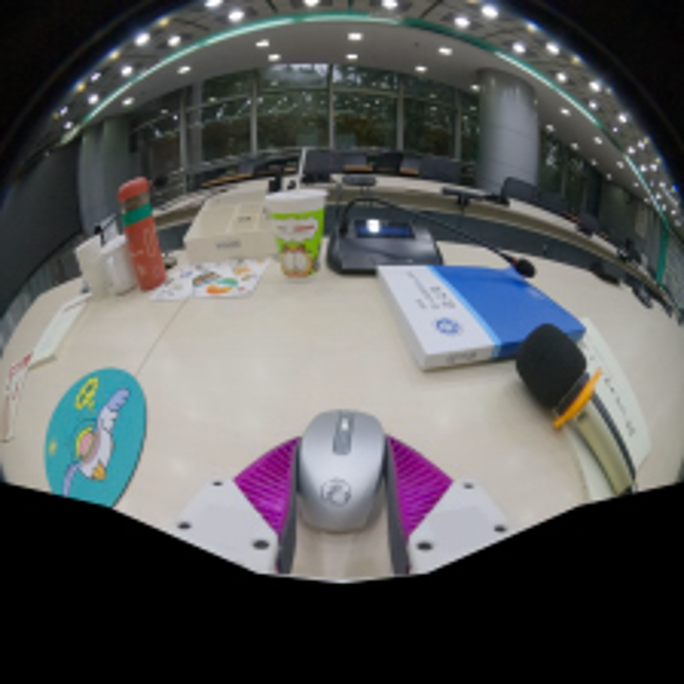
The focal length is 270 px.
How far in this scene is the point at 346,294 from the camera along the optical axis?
1.253ft

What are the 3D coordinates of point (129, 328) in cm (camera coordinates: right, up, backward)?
(-33.7, 2.1, -32.1)

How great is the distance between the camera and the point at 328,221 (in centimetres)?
233.8

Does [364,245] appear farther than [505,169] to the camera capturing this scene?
No

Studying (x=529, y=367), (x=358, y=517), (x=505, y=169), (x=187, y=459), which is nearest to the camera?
(x=358, y=517)

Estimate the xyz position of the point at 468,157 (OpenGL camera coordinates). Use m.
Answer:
(2.567, 3.740, -3.980)

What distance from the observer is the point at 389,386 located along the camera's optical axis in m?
0.250

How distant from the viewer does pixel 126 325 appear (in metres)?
0.327

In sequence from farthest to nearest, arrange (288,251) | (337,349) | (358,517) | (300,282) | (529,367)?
(300,282) → (288,251) → (337,349) → (529,367) → (358,517)

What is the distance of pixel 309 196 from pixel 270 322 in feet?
0.584

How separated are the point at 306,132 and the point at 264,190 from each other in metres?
4.643

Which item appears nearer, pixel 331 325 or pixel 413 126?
pixel 331 325

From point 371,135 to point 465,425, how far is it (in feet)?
17.214

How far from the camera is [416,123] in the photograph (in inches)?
141.45

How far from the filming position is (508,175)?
255.8 centimetres

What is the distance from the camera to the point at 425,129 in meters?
3.675

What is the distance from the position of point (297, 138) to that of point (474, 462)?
5.200m

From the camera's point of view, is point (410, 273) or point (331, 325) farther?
point (410, 273)

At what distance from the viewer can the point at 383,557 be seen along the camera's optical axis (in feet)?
0.427

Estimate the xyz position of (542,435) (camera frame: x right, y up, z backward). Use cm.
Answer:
(19.6, -9.2, -19.4)

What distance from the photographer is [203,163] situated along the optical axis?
11.796 feet

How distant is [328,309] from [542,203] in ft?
14.242

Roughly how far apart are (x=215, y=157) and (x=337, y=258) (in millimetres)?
5129
